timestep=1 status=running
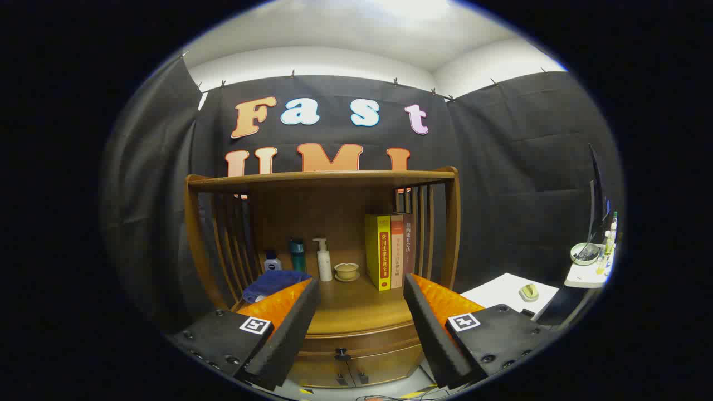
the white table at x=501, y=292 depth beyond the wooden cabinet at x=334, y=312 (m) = 0.148
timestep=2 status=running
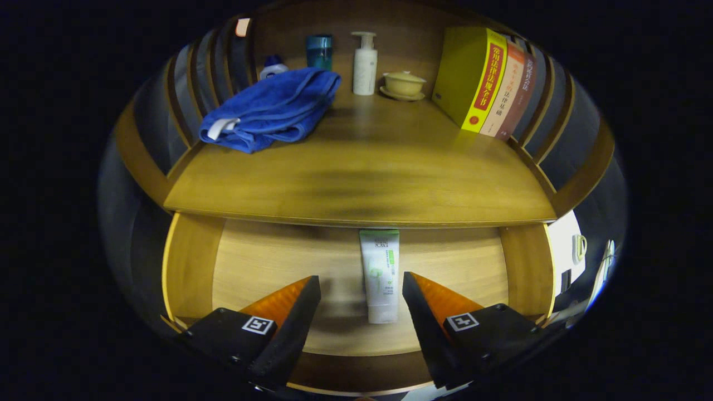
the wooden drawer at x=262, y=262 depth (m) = 0.202
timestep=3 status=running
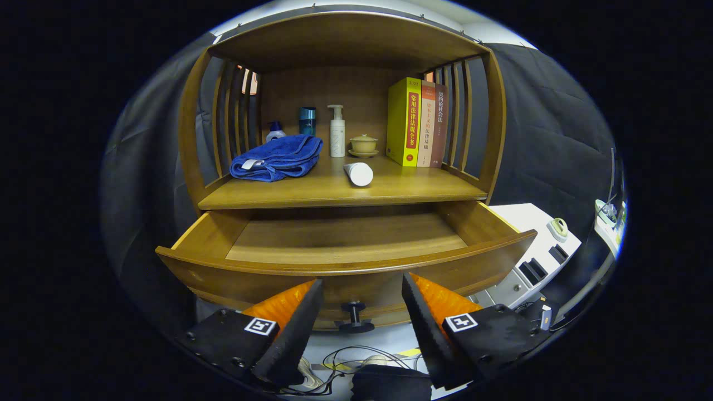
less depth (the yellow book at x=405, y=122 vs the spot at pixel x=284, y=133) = yellow book at x=405, y=122
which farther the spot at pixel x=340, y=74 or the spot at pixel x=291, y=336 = spot at pixel x=340, y=74
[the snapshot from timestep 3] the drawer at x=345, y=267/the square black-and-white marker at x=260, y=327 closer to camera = square black-and-white marker
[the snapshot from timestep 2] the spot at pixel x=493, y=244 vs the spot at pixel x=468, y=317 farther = spot at pixel x=493, y=244
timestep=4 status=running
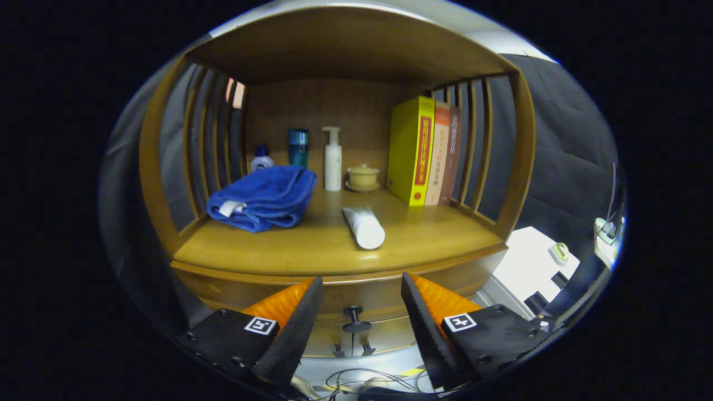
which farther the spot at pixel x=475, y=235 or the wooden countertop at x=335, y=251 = spot at pixel x=475, y=235
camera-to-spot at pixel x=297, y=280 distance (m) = 0.194
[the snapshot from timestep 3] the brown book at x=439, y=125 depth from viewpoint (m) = 0.417
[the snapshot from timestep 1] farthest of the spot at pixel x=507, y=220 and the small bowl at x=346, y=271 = spot at pixel x=507, y=220
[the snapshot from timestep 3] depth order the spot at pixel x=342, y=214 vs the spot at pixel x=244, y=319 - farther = spot at pixel x=342, y=214
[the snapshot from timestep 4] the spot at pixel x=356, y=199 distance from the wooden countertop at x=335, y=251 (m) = 0.211
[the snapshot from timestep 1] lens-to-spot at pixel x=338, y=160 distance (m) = 1.098
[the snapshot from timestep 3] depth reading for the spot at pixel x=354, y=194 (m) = 0.298
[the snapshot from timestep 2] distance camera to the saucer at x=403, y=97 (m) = 0.247
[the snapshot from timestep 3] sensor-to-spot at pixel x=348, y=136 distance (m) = 0.555
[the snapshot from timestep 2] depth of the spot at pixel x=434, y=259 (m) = 0.211
